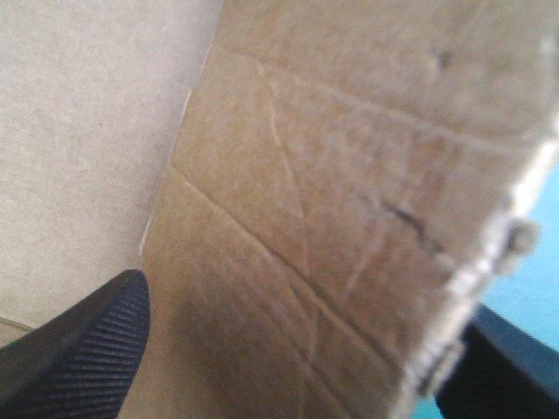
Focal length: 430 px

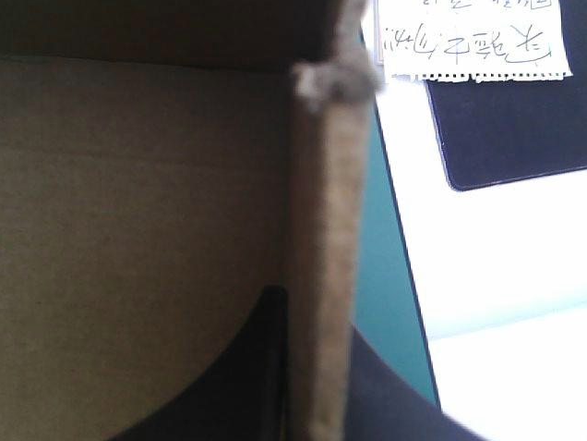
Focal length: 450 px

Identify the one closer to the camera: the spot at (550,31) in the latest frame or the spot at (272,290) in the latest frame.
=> The spot at (272,290) in the latest frame
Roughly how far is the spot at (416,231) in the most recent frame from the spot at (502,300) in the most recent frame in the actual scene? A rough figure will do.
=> ~7 centimetres
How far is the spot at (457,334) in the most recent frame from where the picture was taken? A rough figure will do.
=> ~27 centimetres
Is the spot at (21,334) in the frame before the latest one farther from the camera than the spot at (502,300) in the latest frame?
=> No
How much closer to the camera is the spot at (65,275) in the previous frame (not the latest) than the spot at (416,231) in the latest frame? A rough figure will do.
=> 10 centimetres
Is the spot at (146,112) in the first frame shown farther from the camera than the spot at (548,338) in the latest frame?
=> No
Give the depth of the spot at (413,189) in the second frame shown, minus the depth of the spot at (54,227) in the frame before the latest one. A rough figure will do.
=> 10 centimetres
